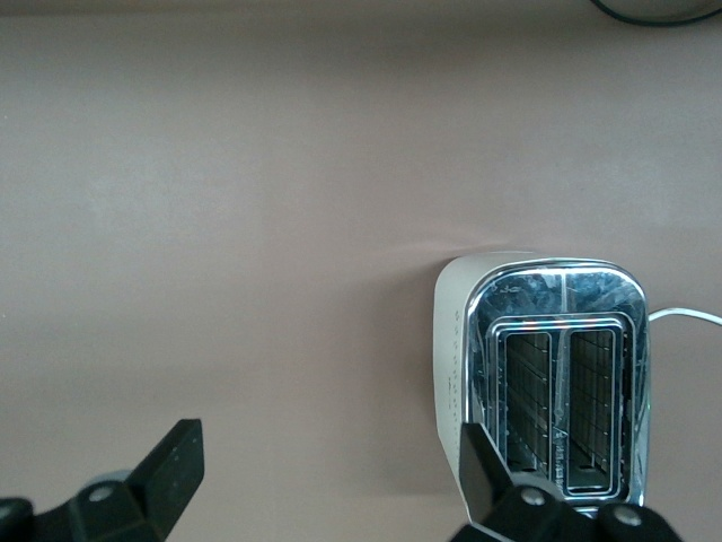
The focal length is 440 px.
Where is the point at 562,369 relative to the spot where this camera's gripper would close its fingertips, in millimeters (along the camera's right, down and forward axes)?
(174, 20, 193)

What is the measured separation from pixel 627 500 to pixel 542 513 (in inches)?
13.69

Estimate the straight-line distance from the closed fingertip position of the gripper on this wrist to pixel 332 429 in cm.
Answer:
40.4

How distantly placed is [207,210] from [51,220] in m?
0.189

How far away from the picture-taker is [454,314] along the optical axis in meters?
0.401

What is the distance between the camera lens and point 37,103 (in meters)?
0.506

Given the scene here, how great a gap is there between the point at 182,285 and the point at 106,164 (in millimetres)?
167

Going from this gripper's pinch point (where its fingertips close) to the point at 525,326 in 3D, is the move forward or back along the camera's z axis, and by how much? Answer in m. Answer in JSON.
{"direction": "forward", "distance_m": 0.184}

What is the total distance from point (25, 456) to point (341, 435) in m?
0.400

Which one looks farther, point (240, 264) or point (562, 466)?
point (240, 264)

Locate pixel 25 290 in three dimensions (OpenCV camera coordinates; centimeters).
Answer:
(-41.3, 2.2, 52.7)

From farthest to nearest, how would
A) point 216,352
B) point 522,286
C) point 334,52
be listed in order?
point 216,352 → point 334,52 → point 522,286

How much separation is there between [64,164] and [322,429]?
0.444 meters

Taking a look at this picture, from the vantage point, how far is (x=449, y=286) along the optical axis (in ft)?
1.457

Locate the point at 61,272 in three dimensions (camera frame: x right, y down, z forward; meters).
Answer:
(-0.367, 0.000, 0.525)

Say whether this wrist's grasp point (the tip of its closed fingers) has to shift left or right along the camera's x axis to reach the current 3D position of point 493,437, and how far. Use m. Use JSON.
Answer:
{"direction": "right", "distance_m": 0.118}

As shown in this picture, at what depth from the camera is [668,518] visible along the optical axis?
21.92 inches

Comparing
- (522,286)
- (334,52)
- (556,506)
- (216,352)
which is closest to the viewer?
(556,506)

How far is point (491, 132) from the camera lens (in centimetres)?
51.0

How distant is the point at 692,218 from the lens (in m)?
0.522

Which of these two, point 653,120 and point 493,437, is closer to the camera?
point 493,437

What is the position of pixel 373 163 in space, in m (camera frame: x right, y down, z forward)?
(0.012, -0.129, 0.513)

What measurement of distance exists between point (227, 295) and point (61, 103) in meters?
0.295

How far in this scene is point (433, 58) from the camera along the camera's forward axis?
502mm

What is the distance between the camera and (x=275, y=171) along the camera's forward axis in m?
0.513

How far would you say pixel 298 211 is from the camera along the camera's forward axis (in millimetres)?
518

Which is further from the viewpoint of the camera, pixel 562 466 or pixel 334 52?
pixel 334 52
